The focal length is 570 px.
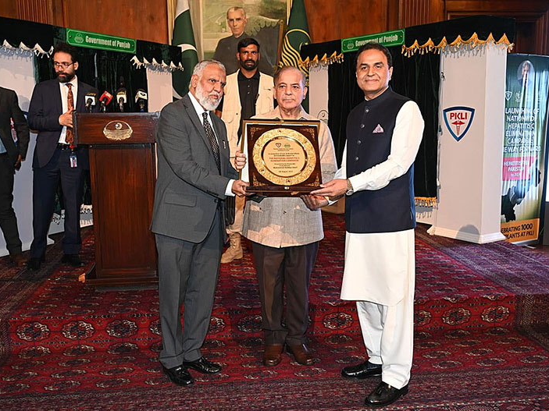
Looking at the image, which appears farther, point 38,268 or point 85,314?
point 38,268

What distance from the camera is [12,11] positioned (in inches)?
275

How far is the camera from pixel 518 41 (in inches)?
311

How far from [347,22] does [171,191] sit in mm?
5697

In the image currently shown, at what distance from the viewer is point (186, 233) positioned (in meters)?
2.82

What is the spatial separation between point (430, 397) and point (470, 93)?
3618 millimetres

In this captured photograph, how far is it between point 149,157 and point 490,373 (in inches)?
101

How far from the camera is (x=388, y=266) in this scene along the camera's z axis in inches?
107

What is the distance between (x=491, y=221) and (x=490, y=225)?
0.04 m

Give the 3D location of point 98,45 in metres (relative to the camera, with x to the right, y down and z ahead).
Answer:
(-1.86, -1.69, 5.98)

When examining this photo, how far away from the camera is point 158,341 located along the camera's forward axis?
12.0 ft

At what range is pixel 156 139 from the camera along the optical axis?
2878 mm

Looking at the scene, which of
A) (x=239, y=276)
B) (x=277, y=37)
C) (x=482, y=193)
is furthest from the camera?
(x=277, y=37)

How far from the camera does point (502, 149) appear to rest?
5.69 meters

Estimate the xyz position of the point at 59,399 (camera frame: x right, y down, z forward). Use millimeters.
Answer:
(-1096, 992, 2887)

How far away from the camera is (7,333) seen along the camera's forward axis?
3539mm

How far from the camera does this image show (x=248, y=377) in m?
3.14

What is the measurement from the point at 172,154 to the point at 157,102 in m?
4.35

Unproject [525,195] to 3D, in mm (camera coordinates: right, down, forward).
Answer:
(2906, -117, 6565)

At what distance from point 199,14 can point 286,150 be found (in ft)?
17.5

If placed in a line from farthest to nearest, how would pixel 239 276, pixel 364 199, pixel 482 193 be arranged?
pixel 482 193 → pixel 239 276 → pixel 364 199

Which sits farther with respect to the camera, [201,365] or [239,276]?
[239,276]

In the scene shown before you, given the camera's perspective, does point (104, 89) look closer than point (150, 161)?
No
